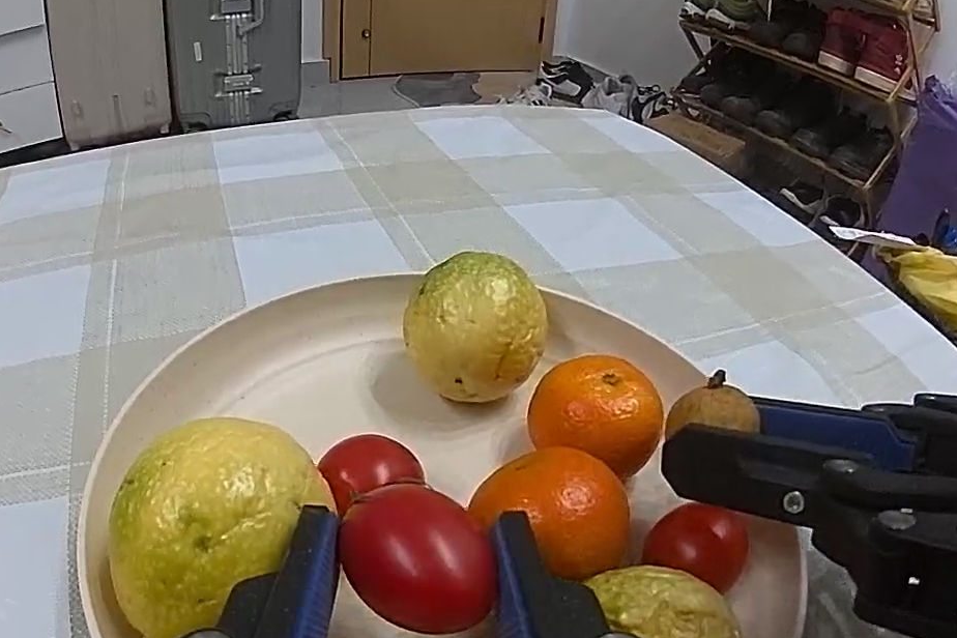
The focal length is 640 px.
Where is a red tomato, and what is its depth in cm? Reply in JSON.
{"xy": [419, 560], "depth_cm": 11.0}
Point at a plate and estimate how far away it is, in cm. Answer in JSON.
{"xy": [316, 364], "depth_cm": 25.9}
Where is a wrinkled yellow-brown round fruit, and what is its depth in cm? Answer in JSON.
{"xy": [207, 509], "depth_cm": 13.3}
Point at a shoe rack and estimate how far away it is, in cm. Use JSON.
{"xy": [886, 102], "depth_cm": 116.1}
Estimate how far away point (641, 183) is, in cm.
46.9
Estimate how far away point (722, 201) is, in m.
0.460
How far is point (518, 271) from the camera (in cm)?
23.9
